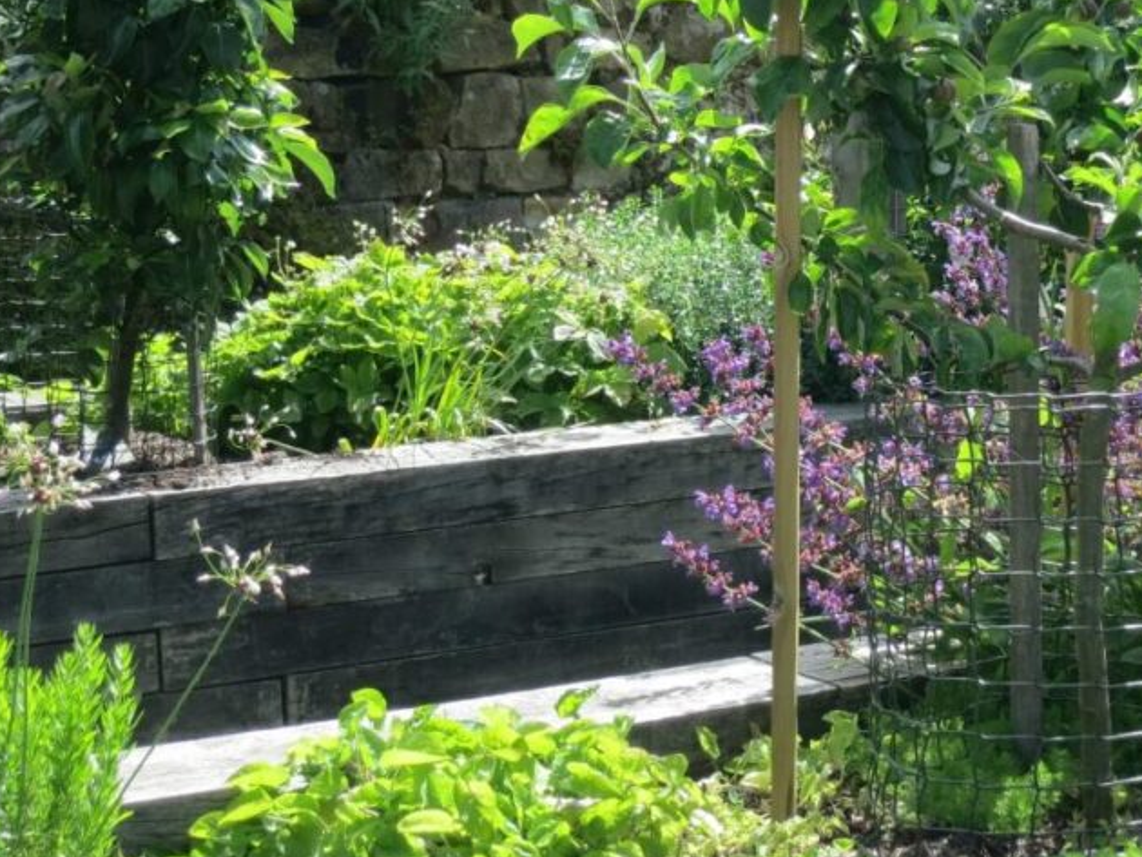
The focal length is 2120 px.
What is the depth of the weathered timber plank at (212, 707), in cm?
438.3
